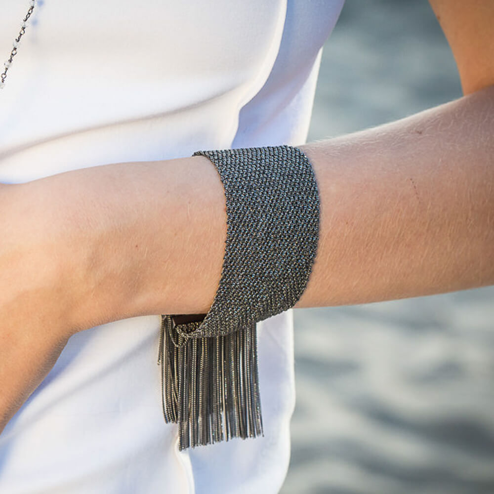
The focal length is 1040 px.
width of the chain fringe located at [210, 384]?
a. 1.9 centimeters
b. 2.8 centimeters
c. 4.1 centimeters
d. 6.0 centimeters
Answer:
c
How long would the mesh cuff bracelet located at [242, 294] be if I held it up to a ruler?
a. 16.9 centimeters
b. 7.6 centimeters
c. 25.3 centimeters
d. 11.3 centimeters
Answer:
d
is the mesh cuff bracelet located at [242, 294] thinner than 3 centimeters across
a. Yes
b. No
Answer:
b
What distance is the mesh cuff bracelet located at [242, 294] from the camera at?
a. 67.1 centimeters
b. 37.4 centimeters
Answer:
b
